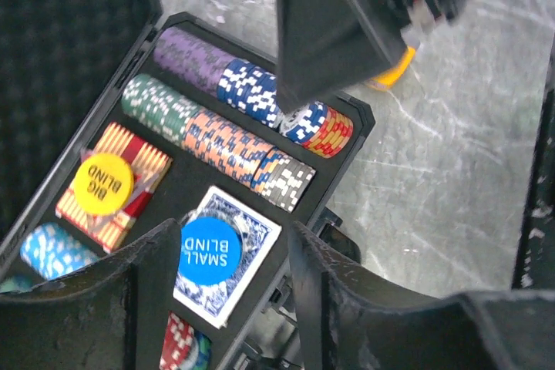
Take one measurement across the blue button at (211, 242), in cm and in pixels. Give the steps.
True size ≈ 4.7 cm
Endpoints: (208, 284), (213, 218)
Size in pixels = √((213 - 208)² + (284 - 218)²) = 66 px
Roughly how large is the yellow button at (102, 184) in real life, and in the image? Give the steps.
True size ≈ 5.1 cm
Endpoints: (88, 214), (118, 155)
Size in pixels = √((118 - 88)² + (214 - 155)²) = 66 px
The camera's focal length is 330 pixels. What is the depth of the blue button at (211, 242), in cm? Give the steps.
Distance from the camera = focal length × true size / size in pixels = 330 × 4.7 / 66 = 23.5 cm
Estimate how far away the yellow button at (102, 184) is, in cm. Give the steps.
Distance from the camera = focal length × true size / size in pixels = 330 × 5.1 / 66 = 25.5 cm
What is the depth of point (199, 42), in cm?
28.0
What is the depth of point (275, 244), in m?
0.256
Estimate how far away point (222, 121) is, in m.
0.267
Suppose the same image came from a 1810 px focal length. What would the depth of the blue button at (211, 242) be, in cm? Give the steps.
Distance from the camera = focal length × true size / size in pixels = 1810 × 4.7 / 66 = 128.9 cm
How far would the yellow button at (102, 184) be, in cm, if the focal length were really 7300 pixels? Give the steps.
Distance from the camera = focal length × true size / size in pixels = 7300 × 5.1 / 66 = 564.1 cm
